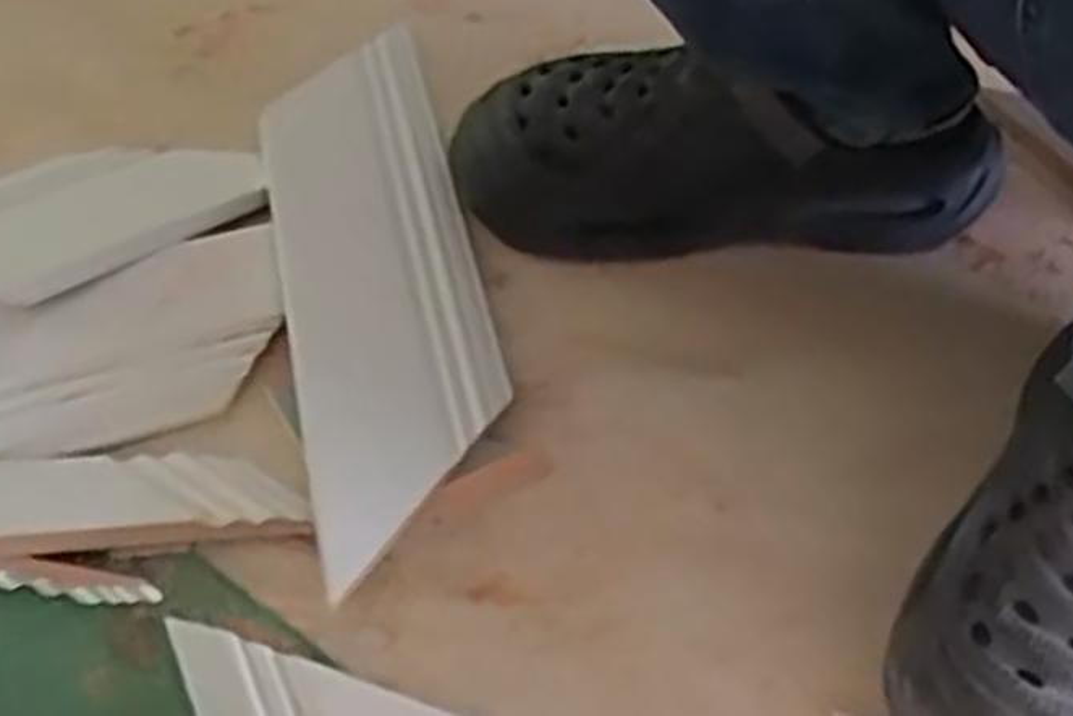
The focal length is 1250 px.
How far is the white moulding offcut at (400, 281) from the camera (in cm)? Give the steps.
Edge pixels: (404, 29), (331, 603)
Physical size ≈ 28.1 cm
Size in pixels = √((404 - 331)² + (603 - 29)²) = 579 px
Distance from the camera = focal length × physical size / size in pixels = 1250 × 28.1 / 579 = 60.7 cm
